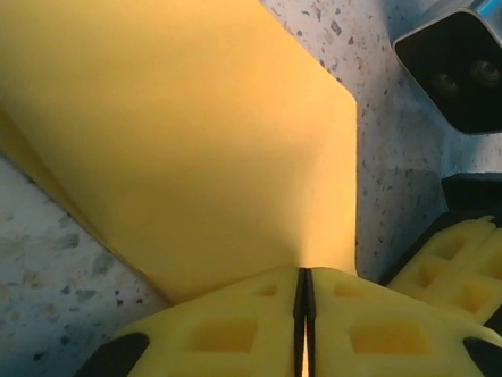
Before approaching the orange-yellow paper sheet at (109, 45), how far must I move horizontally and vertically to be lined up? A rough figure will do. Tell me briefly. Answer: Go 31 millimeters left and 53 millimeters up.
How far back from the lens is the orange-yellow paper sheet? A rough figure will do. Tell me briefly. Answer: Close to 68 millimeters.
